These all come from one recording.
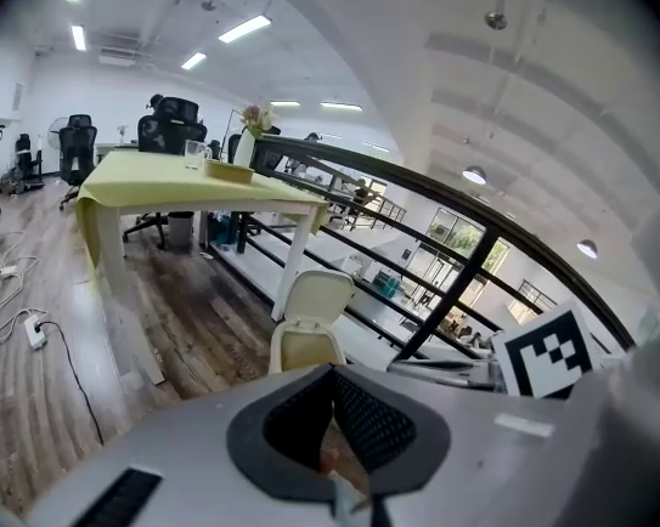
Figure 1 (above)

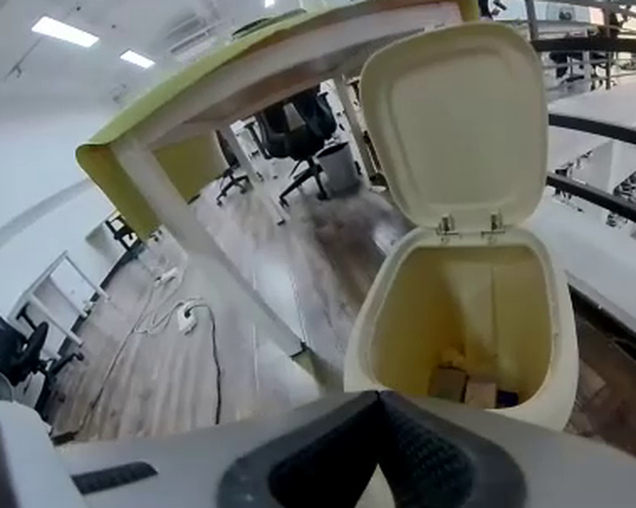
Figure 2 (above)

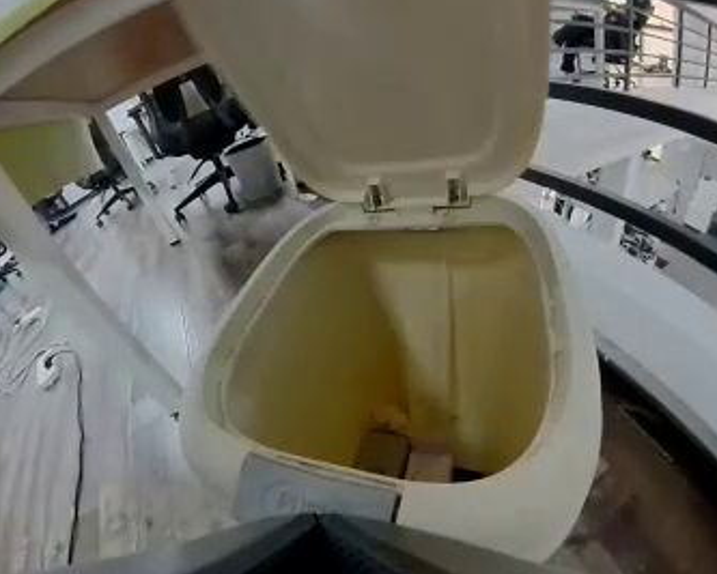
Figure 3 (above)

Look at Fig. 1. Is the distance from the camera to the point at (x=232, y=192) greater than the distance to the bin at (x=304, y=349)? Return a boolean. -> false
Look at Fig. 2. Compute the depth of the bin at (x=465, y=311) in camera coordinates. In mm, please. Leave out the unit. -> 401
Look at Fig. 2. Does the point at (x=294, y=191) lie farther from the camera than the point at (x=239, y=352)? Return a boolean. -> true
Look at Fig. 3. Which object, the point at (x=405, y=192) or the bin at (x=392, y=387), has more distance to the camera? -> bin at (x=392, y=387)
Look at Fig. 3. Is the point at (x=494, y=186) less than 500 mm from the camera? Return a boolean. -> true
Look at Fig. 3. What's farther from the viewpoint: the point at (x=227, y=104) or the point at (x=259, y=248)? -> point at (x=227, y=104)
